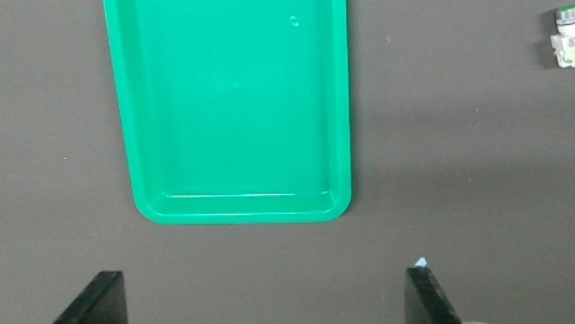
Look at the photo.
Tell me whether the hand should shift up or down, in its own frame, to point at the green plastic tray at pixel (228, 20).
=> Move the gripper up.
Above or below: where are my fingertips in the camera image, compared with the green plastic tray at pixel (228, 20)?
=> The fingertips appear below the green plastic tray at pixel (228, 20) in the camera image.
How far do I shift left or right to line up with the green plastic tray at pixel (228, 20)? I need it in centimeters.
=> Something like 6.9 centimeters left.
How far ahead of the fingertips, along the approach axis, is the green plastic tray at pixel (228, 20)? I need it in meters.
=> Close to 0.400 meters.
